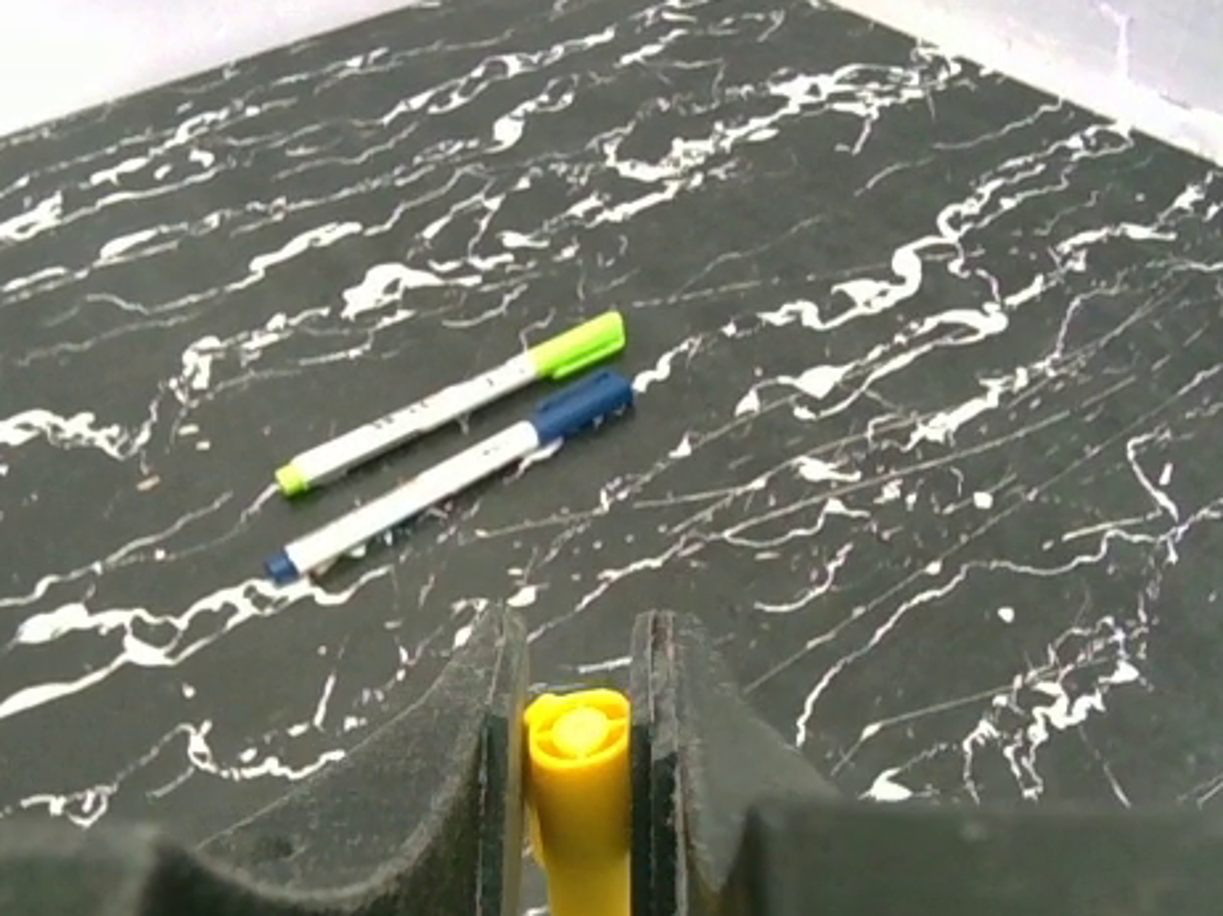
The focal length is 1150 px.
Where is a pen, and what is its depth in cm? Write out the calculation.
Position in the image: (586, 345)
Endpoints: (282, 483), (624, 327)
Apparent size = √((624 − 282)² + (483 − 327)²) = 376 px
True size ≈ 13.8 cm
Distance from the camera = focal length × true size ÷ apparent size = 1150 × 13.8 ÷ 376 = 42.2 cm
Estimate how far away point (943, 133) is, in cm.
55.6
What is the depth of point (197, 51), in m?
0.642
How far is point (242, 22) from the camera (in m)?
0.655
